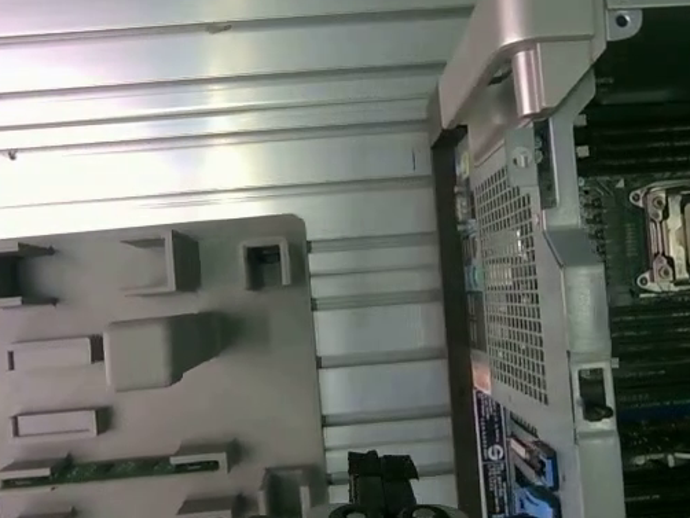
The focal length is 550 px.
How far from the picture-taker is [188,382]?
0.360 m

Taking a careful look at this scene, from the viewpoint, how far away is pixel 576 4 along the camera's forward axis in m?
0.213

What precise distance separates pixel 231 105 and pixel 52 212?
0.143 metres

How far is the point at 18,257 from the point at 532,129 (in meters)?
0.328

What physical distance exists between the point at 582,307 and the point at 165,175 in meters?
0.283

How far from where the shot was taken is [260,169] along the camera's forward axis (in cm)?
37.7

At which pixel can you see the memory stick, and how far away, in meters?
[114, 466], 0.349 meters

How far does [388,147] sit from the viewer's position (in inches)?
14.95

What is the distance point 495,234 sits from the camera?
0.942ft

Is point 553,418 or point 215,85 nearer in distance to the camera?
point 553,418

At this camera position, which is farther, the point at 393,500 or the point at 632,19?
the point at 632,19

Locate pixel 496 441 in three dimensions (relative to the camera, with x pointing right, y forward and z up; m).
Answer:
(0.099, 0.352, -0.119)

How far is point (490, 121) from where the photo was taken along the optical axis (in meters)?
0.288

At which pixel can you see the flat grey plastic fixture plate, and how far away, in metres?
(253,373), 0.362 metres

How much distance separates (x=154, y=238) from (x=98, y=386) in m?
0.113

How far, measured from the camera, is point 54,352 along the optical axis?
1.147 ft

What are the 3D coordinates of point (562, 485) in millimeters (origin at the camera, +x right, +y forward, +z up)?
(88, 217, -92)

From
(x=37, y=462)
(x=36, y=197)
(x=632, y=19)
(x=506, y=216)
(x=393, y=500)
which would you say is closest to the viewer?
(x=393, y=500)

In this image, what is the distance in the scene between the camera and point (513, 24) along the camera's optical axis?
21.6cm
